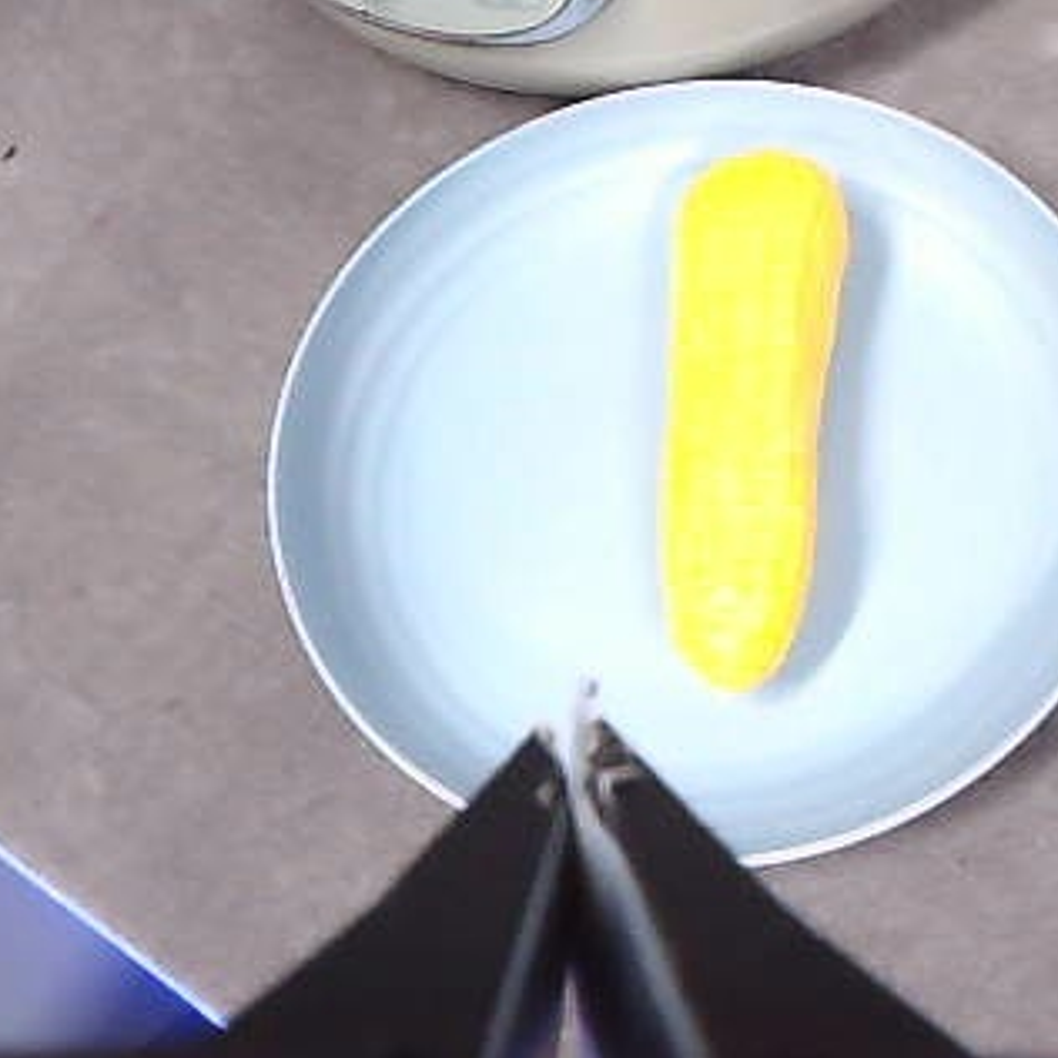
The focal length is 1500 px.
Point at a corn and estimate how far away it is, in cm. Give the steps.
Location: (761, 225)
Opposite edges: (668, 410), (818, 427)
Span in the image = √((818 − 668)² + (427 − 410)²) = 151 px
Actual span ≈ 3.3 cm
Depth = focal length × actual span / span in the image = 1500 × 3.3 / 151 = 32.8 cm
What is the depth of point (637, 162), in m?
0.389
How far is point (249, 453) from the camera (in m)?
0.388
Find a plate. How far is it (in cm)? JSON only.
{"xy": [463, 453], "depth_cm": 36.9}
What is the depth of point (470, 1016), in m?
0.083
